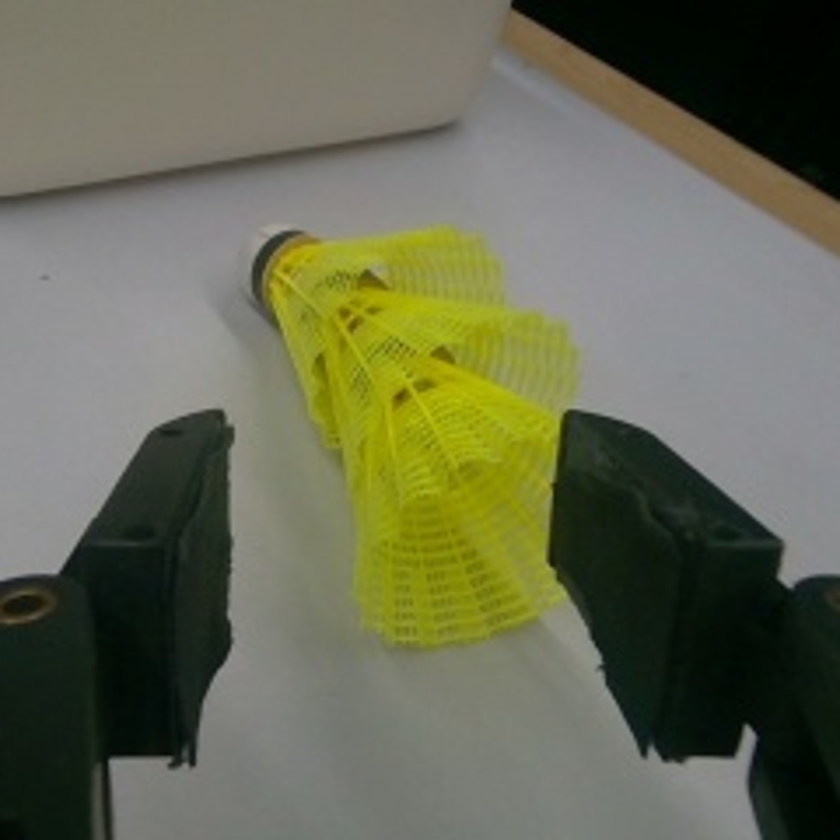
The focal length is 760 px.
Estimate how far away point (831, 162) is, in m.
1.42
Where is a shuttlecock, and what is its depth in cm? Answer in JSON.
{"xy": [435, 369], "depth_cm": 17.4}
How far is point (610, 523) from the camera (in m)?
0.09
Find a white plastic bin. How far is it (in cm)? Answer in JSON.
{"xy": [36, 96], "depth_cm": 23.6}
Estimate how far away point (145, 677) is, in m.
0.07
